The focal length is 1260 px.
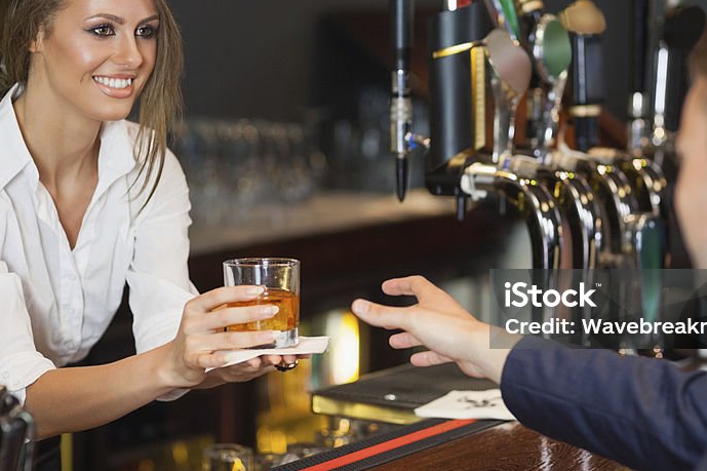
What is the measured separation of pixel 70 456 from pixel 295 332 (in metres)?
1.50

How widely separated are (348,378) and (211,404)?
65cm

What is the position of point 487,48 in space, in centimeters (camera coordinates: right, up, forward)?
(21, 30, 199)

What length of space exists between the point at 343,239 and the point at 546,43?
1.72 m

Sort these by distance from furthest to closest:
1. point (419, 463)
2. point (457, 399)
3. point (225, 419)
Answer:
point (225, 419)
point (457, 399)
point (419, 463)

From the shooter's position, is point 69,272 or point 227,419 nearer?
point 69,272

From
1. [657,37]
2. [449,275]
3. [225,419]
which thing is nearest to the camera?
[657,37]

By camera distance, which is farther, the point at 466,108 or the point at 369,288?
the point at 369,288

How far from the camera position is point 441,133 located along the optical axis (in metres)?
2.02

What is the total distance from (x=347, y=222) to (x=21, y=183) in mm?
1934

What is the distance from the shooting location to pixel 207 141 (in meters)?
3.74

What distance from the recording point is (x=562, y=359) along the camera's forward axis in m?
1.42

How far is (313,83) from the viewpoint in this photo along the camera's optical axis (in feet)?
14.6

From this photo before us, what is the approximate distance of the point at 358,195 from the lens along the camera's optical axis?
4331mm

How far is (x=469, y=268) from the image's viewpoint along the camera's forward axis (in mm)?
4251

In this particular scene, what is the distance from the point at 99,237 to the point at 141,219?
0.08 metres

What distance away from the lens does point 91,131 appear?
201cm

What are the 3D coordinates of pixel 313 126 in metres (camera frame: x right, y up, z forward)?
(-0.14, 0.38, 4.39)

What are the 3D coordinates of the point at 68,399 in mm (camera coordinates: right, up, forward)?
(-391, -225, 1747)

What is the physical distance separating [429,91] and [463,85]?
2.8 inches

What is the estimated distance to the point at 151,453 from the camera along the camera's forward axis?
329 cm

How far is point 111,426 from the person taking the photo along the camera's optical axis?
3.17 metres

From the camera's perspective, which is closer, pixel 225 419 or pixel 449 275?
pixel 225 419
